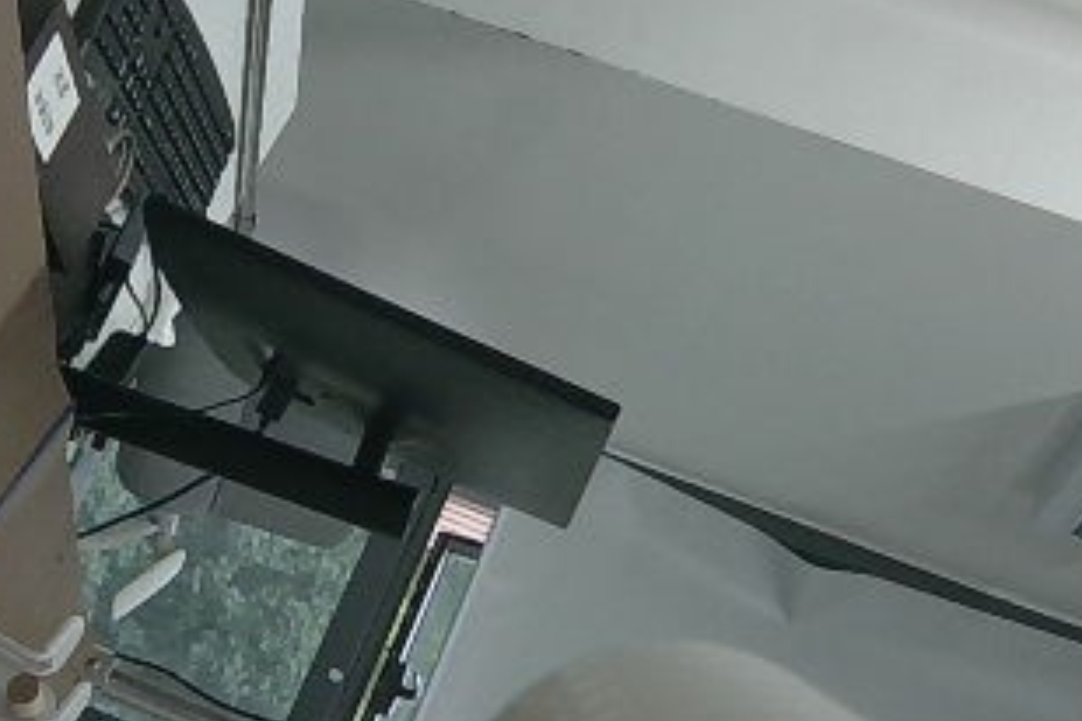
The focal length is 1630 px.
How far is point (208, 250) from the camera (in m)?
1.004
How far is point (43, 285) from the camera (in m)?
0.968
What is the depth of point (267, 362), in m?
1.218
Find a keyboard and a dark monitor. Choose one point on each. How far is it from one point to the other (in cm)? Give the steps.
Keyboard: pixel (159, 92), depth: about 129.9 cm
Dark monitor: pixel (509, 432), depth: about 108.0 cm
Offset across the image: about 36.1 cm
Depth offset = 129.9 - 108.0 = 21.9 cm
Straight-line distance = sqrt(offset across the image^2 + depth offset^2) = sqrt(36.1^2 + 21.9^2) = 42.2 cm
